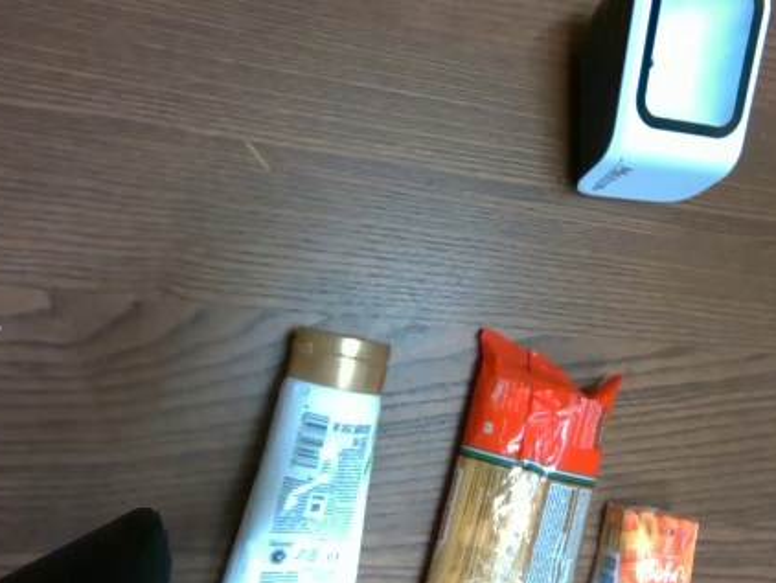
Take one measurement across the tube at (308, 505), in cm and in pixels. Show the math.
Actual span ~ 5.5 cm
Edges: (252, 492), (363, 519)
Span in pixels = sqrt((363 - 252)**2 + (519 - 492)**2) = 114 px
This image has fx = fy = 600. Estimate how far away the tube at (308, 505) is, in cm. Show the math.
Depth = focal length * actual span / span in pixels = 600 * 5.5 / 114 = 28.9 cm
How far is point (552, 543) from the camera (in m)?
0.33
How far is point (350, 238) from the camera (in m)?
0.34
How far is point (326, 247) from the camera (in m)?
0.33
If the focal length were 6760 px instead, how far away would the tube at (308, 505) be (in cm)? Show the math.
Depth = focal length * actual span / span in pixels = 6760 * 5.5 / 114 = 326.1 cm
